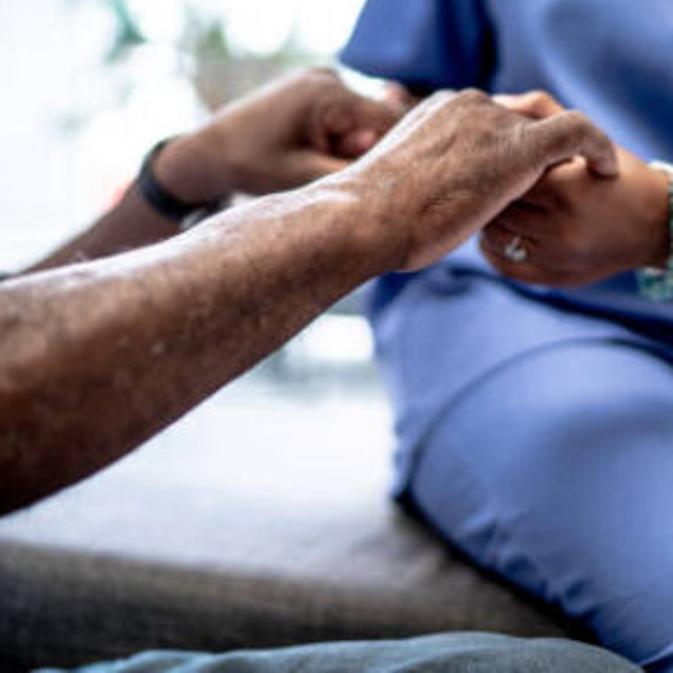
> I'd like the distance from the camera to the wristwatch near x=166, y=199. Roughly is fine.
36 inches.
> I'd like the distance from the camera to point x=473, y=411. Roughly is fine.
35 inches.
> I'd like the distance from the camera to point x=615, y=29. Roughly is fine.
38 inches.
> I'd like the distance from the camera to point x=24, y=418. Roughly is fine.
22 inches.
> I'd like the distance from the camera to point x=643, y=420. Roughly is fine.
34 inches.
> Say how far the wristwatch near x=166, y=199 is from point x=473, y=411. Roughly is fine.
9 inches.
